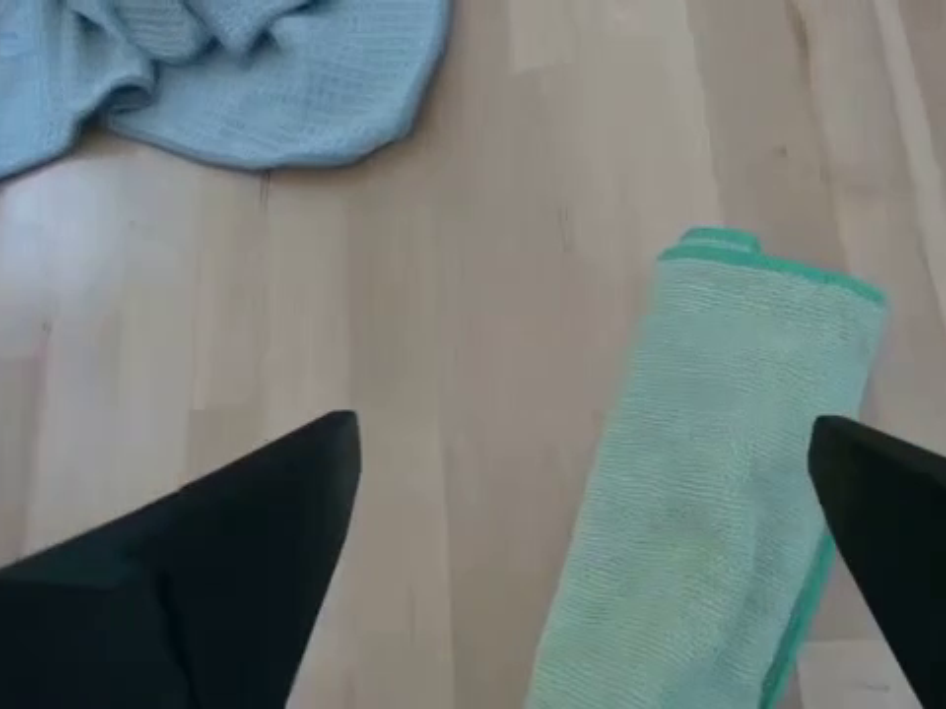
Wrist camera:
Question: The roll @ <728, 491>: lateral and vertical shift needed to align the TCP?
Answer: Right: 2.8 in; down: 3.1 in

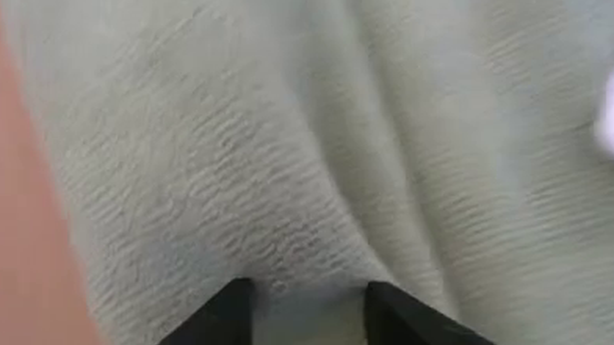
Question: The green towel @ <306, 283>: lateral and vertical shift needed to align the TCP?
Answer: Left: 0.1 in; up: 0.2 in

